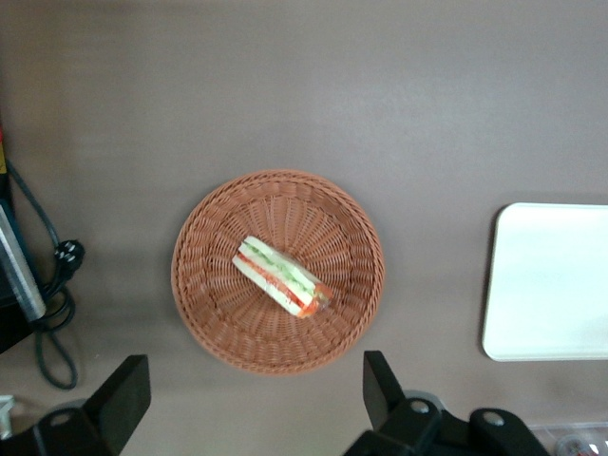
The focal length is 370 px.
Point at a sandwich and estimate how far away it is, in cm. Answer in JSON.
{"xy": [282, 277], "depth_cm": 46.2}
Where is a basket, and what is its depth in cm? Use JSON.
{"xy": [229, 337], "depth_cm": 53.8}
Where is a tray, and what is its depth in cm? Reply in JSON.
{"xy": [551, 285], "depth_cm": 61.0}
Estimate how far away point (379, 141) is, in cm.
54.7
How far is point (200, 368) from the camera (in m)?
0.578
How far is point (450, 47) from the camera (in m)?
0.535
